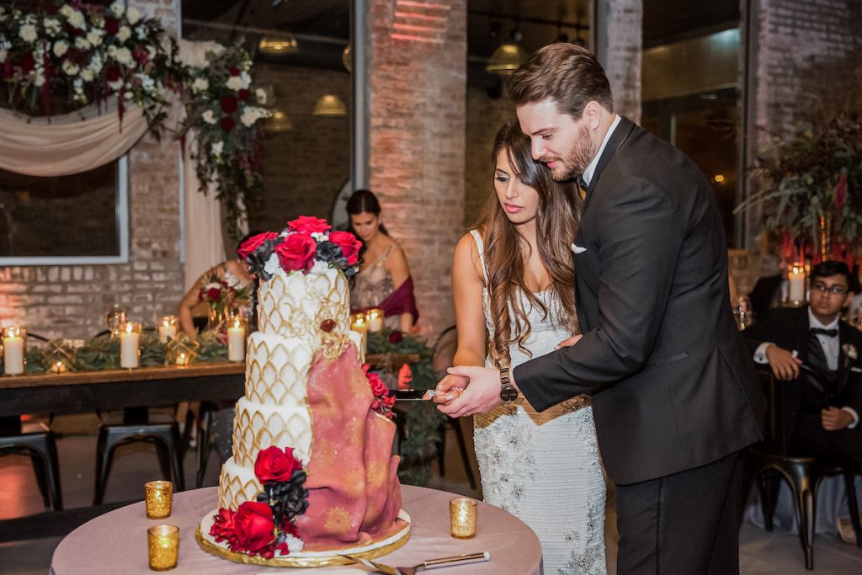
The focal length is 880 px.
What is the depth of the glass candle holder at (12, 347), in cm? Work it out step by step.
Endpoints: (14, 326), (13, 375)
Actual size ≈ 22.7 cm
Apparent size = sqrt((14 - 13)^2 + (375 - 326)^2) = 49 px
Distance from the camera = focal length * actual size / apparent size = 880 * 22.7 / 49 = 407.7 cm
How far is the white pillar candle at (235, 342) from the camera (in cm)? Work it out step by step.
Endpoints: (236, 316), (235, 362)
Actual size ≈ 24.0 cm
Apparent size = sqrt((236 - 235)^2 + (362 - 316)^2) = 46 px
Distance from the camera = focal length * actual size / apparent size = 880 * 24.0 / 46 = 459.1 cm
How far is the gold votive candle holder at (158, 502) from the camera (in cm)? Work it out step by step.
Endpoints: (158, 480), (158, 519)
Actual size ≈ 9.9 cm
Apparent size = 519 - 480 = 39 px
Distance from the camera = focal length * actual size / apparent size = 880 * 9.9 / 39 = 223.4 cm
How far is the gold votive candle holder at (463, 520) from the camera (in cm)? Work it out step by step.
Endpoints: (463, 496), (463, 539)
Actual size ≈ 10.0 cm
Apparent size = 539 - 496 = 43 px
Distance from the camera = focal length * actual size / apparent size = 880 * 10.0 / 43 = 204.7 cm
